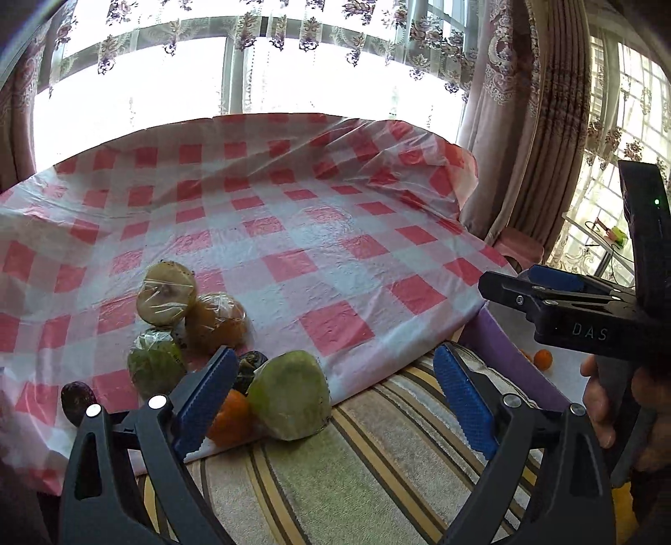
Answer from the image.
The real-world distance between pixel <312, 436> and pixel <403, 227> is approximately 0.368 meters.
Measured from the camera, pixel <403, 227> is 0.434 meters away.
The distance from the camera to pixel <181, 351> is 0.178 meters.
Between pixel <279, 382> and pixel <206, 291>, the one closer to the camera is pixel <279, 382>.
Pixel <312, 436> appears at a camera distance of 0.152 meters.
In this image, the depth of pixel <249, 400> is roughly 0.142 meters.
